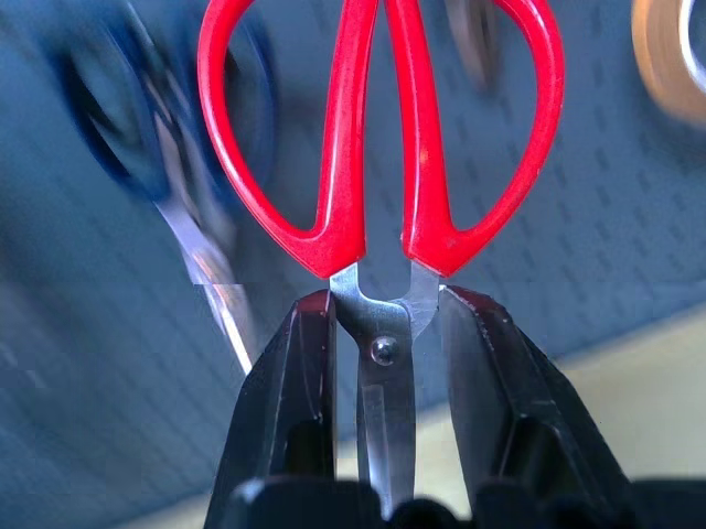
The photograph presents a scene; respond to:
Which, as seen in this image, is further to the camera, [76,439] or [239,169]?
[76,439]

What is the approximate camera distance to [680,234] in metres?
0.27

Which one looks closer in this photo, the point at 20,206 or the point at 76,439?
the point at 20,206

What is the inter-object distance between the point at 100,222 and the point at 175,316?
2.69 inches

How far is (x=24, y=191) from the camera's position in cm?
20.6

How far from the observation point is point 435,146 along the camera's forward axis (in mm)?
100

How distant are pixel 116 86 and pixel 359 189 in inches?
5.81

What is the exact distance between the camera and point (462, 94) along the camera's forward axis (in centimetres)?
20.8

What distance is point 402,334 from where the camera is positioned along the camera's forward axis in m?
0.10

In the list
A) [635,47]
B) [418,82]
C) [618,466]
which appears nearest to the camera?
[618,466]

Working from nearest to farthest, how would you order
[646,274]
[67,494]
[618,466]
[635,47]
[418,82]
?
[618,466]
[418,82]
[635,47]
[646,274]
[67,494]

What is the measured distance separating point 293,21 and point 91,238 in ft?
0.48

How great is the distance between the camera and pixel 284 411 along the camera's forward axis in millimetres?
67

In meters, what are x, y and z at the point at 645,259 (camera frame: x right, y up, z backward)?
(0.192, 0.005, -0.278)

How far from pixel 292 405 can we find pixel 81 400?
0.927 ft

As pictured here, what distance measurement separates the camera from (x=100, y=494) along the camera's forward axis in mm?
338

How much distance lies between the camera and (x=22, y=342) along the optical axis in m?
0.26

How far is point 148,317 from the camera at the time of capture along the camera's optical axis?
0.833ft

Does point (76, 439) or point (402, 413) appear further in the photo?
point (76, 439)

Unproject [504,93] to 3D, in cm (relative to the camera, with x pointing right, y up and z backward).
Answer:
(7.5, 8.6, -21.1)

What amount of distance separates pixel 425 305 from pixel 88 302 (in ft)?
0.72

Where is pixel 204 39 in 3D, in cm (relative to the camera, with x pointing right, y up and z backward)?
(-3.4, 5.4, -10.1)

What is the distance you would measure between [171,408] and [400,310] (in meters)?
0.25
